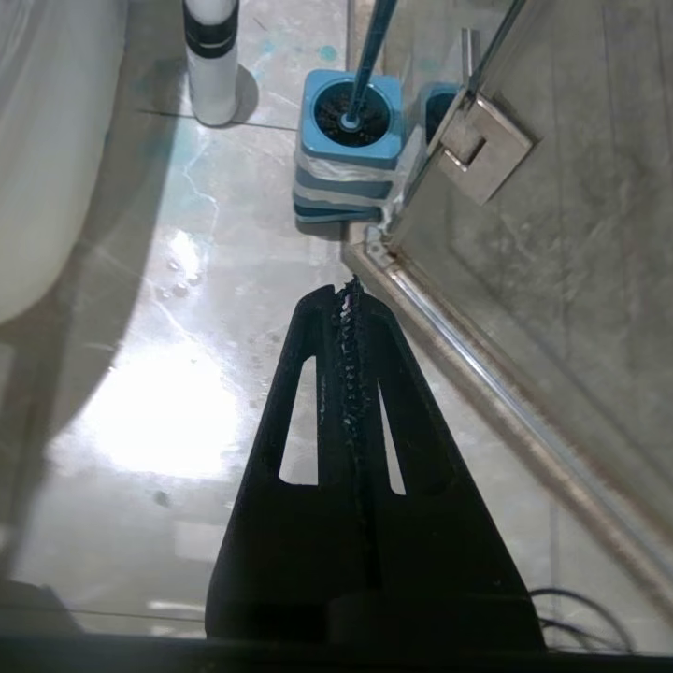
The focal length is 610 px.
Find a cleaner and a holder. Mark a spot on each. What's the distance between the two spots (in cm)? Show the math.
Cleaner: pixel (210, 65), depth ~ 66.8 cm
Holder: pixel (348, 158), depth ~ 59.8 cm
Difference in the image plane ~ 19.0 cm
Depth difference = 66.8 - 59.8 = 7.0 cm
Straight-line distance = sqrt(difference in the image plane**2 + depth difference**2) = sqrt(19.0**2 + 7.0**2) = 20.2 cm
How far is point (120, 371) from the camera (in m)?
0.682
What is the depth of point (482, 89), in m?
0.442
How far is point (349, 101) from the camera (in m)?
0.611
